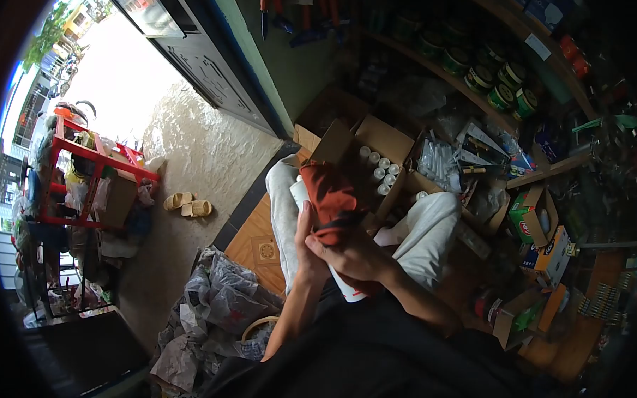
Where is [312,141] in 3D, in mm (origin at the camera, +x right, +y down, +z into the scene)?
(-27, -254, 938)

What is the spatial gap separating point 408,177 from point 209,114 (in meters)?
1.30

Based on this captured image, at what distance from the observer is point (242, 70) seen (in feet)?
1.94

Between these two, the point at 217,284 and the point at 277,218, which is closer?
the point at 277,218

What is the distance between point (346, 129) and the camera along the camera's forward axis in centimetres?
87.8

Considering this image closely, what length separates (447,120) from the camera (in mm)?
829

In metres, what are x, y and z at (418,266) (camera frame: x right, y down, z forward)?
(0.271, 0.186, 0.526)

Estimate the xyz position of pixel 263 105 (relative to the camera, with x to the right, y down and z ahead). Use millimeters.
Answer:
(-235, -393, 833)

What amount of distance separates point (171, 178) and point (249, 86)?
0.99 meters

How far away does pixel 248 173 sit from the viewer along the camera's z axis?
1197 millimetres

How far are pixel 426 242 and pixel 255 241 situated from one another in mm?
844

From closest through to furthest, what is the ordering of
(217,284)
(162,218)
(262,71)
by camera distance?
(262,71) → (217,284) → (162,218)

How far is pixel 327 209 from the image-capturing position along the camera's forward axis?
0.30 metres

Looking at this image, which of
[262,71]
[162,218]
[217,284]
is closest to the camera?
[262,71]

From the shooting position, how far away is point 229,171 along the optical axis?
1212 millimetres

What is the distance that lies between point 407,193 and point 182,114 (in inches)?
62.36

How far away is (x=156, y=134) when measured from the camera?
1.28 m

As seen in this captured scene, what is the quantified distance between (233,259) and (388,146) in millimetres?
963

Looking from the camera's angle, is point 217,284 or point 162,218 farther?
point 162,218

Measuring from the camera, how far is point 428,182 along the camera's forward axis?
0.86m

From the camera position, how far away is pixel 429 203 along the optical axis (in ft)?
2.22

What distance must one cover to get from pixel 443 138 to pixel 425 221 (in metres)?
0.49
